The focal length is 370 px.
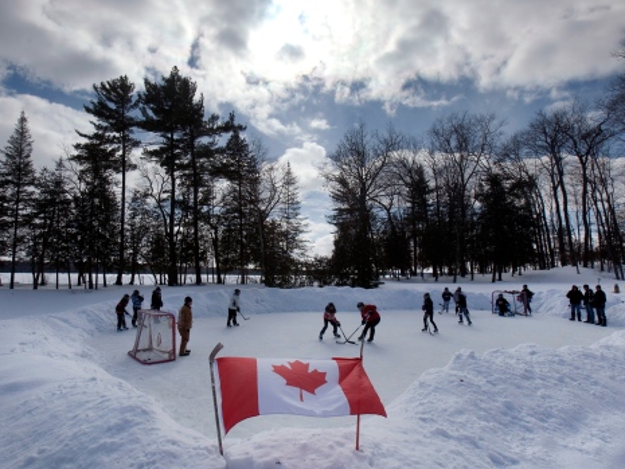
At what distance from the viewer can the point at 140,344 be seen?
11.1 m

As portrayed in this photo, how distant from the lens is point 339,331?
1561 centimetres

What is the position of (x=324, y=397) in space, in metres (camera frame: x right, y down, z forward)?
(0.13, 1.89, 4.33)

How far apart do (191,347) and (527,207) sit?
4166 centimetres

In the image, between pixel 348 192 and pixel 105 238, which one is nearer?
pixel 105 238

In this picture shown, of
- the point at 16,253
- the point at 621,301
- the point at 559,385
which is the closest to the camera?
the point at 559,385

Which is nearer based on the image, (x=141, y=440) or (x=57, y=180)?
(x=141, y=440)

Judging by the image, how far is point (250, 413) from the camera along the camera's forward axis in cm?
392

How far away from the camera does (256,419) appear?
6.29 metres

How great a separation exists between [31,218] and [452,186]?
3947 cm

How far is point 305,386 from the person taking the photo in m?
4.37

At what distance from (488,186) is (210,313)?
33461mm

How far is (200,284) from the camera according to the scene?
28208 mm

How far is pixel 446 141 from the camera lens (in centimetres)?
3938

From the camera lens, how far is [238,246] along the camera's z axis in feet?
113

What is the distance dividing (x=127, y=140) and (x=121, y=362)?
21.6m

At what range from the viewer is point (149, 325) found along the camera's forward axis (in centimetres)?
1097

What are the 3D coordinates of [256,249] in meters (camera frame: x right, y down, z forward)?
(-5.15, 1.33, 33.00)

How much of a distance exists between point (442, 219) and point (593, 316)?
3015cm

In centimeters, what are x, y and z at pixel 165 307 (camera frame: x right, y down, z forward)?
(-797, 393, 1949)

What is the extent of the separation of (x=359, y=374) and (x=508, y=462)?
1982 millimetres

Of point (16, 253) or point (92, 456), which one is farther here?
point (16, 253)

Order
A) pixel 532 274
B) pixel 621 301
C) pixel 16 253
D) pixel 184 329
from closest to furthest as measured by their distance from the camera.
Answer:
1. pixel 184 329
2. pixel 621 301
3. pixel 16 253
4. pixel 532 274
